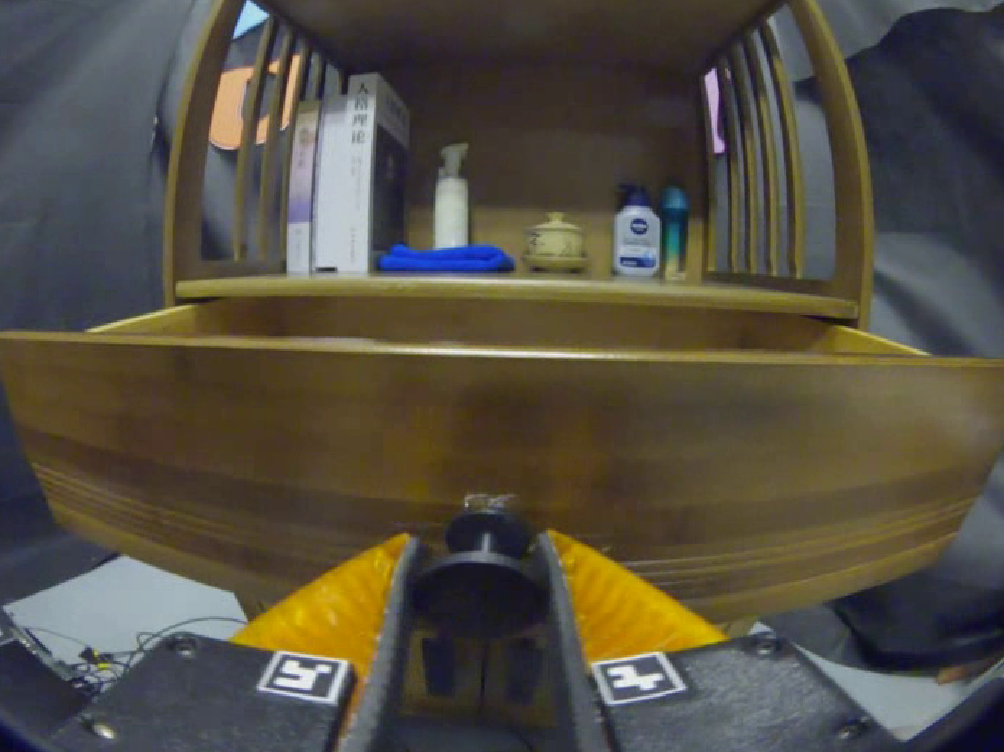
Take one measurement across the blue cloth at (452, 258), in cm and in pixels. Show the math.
True span ≈ 13.8 cm
Endpoints: (382, 257), (510, 259)
Apparent span = √((510 - 382)² + (259 - 257)²) = 128 px
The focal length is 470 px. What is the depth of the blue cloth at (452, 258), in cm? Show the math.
Distance from the camera = focal length · true span / apparent span = 470 · 13.8 / 128 = 50.7 cm
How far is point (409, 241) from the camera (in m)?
0.618
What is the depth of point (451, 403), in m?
0.133
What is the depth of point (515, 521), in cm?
12.9
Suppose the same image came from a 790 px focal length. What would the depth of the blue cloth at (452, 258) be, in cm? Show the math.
Distance from the camera = focal length · true span / apparent span = 790 · 13.8 / 128 = 85.2 cm
